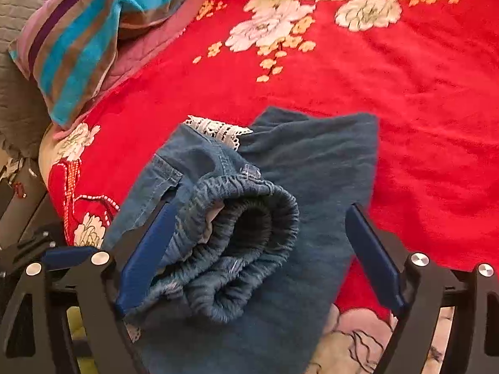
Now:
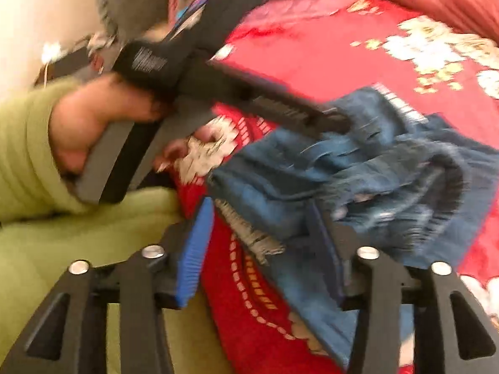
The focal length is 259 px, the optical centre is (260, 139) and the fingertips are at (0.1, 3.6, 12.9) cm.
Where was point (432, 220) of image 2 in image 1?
[253, 268]
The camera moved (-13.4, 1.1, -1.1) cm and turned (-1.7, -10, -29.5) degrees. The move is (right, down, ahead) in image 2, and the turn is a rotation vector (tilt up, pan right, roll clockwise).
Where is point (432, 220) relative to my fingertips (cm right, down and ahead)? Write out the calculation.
Match in image 1: (253, 268)
Lens distortion: too large to triangulate
Estimated depth ≈ 15.2 cm
Right of the camera ≈ 12.6 cm
Down from the camera ≈ 5.9 cm
From the fingertips = (right, down, depth) − fingertips = (12.6, 5.9, 15.2) − (0.1, 3.6, 12.9) = (12.5, 2.3, 2.3) cm
Between the fingers? no
